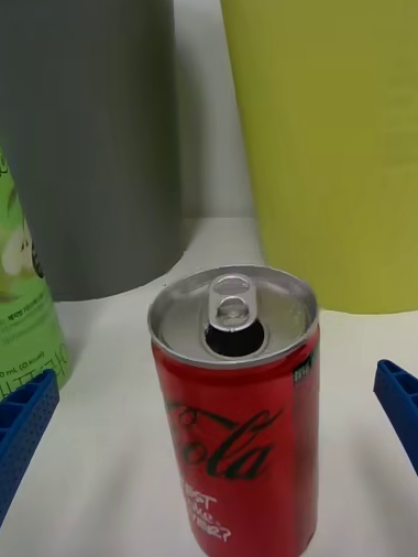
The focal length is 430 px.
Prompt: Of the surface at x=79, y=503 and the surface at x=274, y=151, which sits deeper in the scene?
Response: The surface at x=274, y=151.

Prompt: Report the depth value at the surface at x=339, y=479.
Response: 196 mm.

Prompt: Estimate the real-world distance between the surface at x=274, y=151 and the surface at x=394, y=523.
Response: 203 mm.

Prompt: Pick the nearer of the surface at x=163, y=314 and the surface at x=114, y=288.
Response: The surface at x=163, y=314.

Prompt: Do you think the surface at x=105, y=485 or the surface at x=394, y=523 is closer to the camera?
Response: The surface at x=394, y=523.

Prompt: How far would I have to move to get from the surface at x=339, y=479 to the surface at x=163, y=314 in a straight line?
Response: 123 mm.

